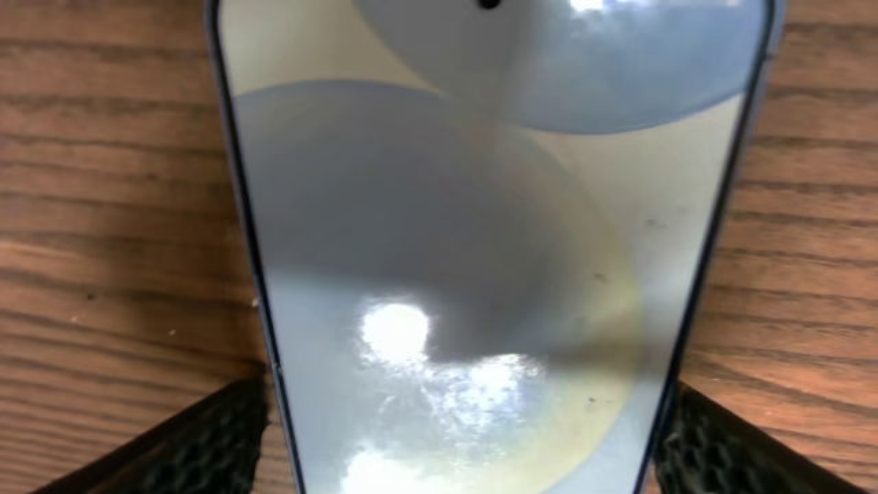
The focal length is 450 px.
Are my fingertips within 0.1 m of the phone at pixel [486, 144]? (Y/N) Y
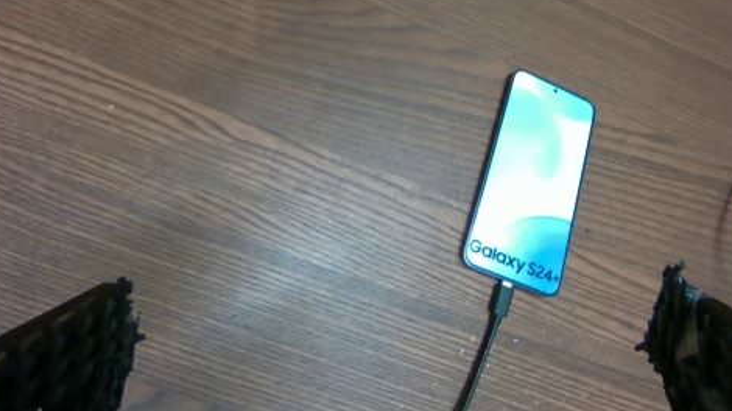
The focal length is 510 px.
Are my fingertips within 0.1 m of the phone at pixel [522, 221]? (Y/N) N
